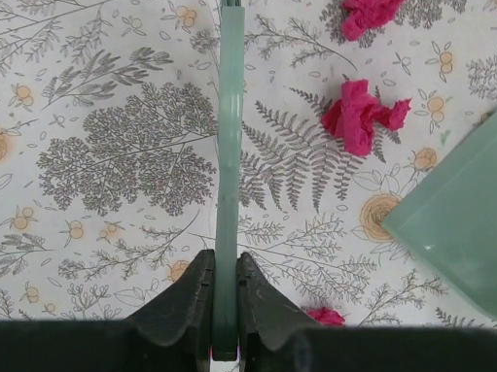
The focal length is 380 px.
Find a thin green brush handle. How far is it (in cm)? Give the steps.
Location: (231, 26)
Edges: (224, 359), (232, 6)
Apparent size = sqrt((232 - 224)**2 + (359 - 6)**2) = 353 px
Actual size ~ 13.8 cm
Depth = focal length * actual size / apparent size = 380 * 13.8 / 353 = 14.9 cm
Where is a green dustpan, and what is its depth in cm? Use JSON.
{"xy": [469, 220], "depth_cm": 30.9}
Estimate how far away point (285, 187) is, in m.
0.31
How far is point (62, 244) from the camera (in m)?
0.32
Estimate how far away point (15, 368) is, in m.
0.03
